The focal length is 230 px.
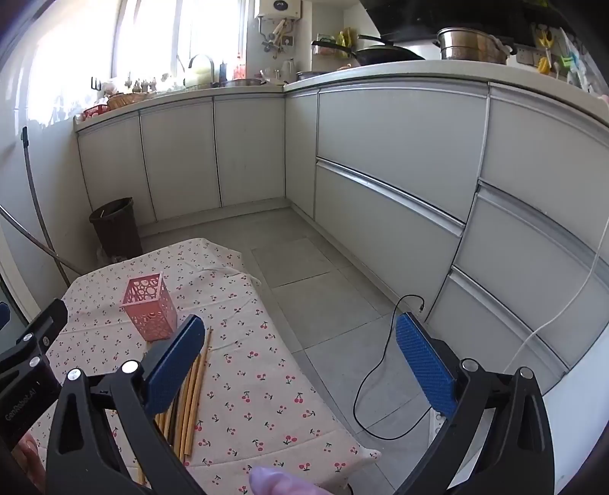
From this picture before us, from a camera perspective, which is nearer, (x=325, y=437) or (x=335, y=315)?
(x=325, y=437)

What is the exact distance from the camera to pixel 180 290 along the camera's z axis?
459 mm

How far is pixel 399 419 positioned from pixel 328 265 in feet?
2.227

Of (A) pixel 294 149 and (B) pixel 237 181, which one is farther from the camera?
(B) pixel 237 181

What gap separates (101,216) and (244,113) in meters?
0.923

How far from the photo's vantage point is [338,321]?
2.435ft

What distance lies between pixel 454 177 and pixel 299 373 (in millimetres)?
509

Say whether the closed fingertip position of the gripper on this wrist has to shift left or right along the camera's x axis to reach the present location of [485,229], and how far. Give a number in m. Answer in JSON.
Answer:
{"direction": "right", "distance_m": 0.393}

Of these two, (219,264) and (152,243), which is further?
(152,243)

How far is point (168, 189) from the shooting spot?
1109 mm

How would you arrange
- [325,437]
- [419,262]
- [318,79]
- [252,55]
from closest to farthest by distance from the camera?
[325,437] → [419,262] → [318,79] → [252,55]

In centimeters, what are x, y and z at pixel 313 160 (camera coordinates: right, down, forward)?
(5.9, -41.9, 102.8)

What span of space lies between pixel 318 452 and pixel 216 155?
1.297 m

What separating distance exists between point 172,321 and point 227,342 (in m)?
0.112

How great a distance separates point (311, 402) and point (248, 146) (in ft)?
4.081

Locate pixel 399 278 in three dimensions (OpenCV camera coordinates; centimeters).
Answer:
(31.4, 8.4, 69.1)

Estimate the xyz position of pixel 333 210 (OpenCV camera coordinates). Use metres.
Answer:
(0.139, -0.174, 0.979)

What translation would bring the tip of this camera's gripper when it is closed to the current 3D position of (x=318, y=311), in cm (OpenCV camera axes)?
(6.2, 16.6, 65.4)

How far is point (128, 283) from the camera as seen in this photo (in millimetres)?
334

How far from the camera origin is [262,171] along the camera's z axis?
130.7 cm

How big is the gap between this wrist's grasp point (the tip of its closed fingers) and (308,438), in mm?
232

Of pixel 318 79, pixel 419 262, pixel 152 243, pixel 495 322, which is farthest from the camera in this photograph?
pixel 152 243

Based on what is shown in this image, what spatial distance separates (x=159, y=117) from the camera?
0.887 meters

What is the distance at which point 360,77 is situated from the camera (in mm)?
571

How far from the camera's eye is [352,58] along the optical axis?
1.161m

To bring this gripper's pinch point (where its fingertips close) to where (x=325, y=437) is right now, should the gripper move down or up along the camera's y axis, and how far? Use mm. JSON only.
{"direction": "down", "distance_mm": 206}

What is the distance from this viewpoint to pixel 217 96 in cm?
96.7
